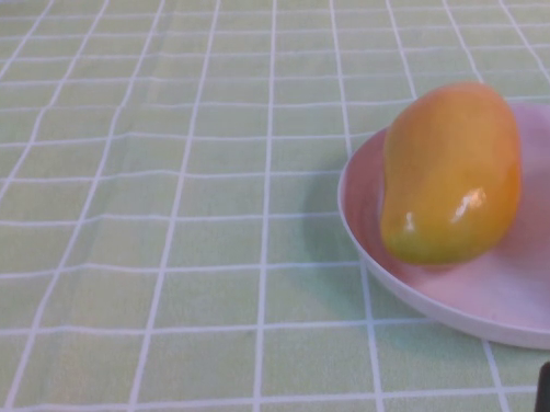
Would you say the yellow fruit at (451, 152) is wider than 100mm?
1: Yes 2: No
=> 2: No
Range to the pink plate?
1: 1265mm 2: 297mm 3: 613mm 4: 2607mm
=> 2: 297mm
